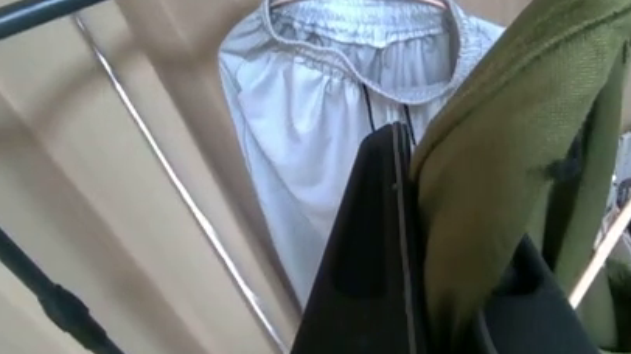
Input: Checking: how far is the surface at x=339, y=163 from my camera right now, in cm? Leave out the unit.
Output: 72.8
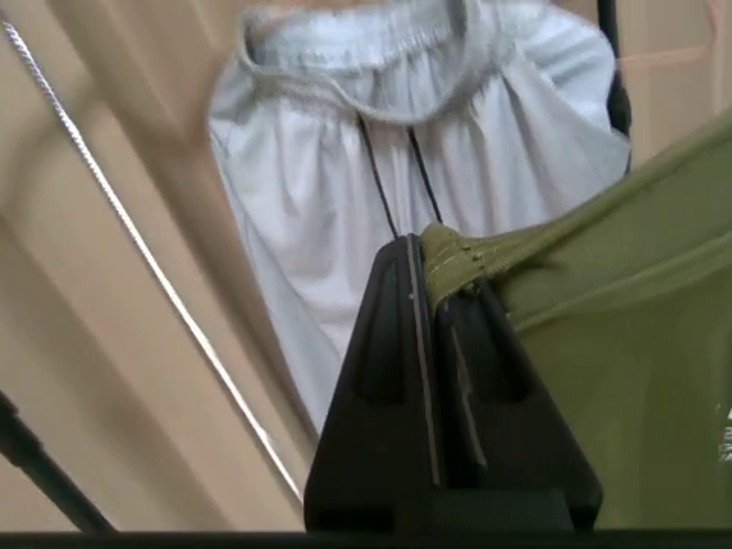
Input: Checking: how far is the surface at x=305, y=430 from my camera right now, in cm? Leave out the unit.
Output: 80.6
